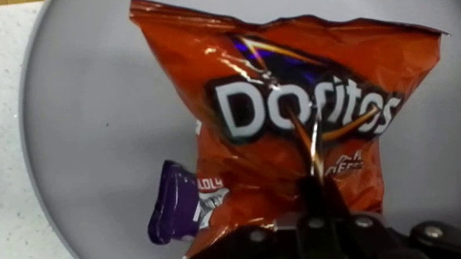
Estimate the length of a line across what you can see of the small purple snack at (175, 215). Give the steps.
Actual size ~ 4.2 cm
Edge pixels: (170, 241), (186, 170)
Size in pixels = sqrt((186 - 170)**2 + (241 - 170)**2) = 73 px
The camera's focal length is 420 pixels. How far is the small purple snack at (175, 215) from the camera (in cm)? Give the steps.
Distance = focal length * actual size / size in pixels = 420 * 4.2 / 73 = 24.2 cm
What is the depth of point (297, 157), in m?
0.15
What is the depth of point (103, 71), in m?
0.24
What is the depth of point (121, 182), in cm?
26.4
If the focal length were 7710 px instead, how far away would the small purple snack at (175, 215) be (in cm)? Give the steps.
Distance = focal length * actual size / size in pixels = 7710 * 4.2 / 73 = 443.6 cm
